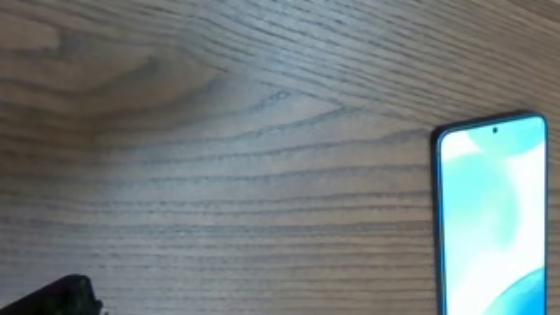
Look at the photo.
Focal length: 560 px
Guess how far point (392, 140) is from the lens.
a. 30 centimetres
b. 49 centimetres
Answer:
a
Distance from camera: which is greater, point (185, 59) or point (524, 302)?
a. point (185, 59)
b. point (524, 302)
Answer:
b
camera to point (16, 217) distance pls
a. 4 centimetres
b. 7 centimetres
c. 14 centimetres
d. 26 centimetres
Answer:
d
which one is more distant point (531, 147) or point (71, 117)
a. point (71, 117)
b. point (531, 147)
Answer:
b
